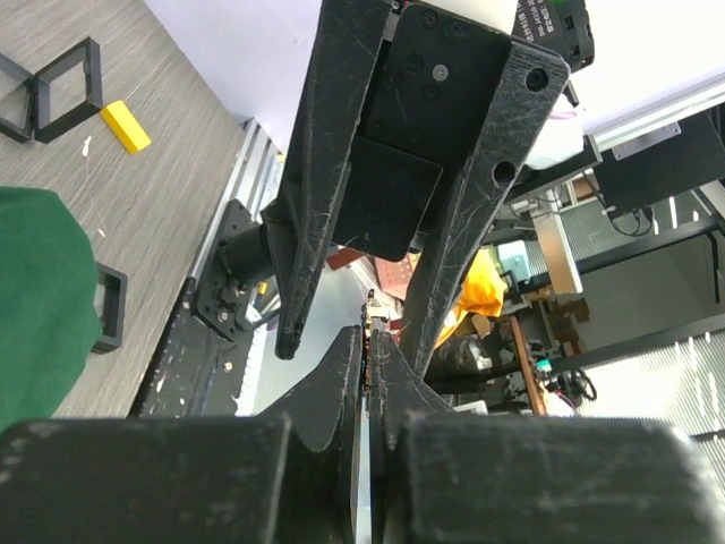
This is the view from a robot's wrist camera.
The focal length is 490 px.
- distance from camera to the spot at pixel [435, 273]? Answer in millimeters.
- 159 mm
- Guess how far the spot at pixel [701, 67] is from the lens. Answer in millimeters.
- 709 mm
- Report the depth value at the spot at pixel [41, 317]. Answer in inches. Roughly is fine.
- 10 in
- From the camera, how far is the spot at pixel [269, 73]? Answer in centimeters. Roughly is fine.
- 74 cm
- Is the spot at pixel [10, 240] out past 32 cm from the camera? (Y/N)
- N
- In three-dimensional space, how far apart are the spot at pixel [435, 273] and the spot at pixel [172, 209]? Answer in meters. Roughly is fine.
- 0.46 m
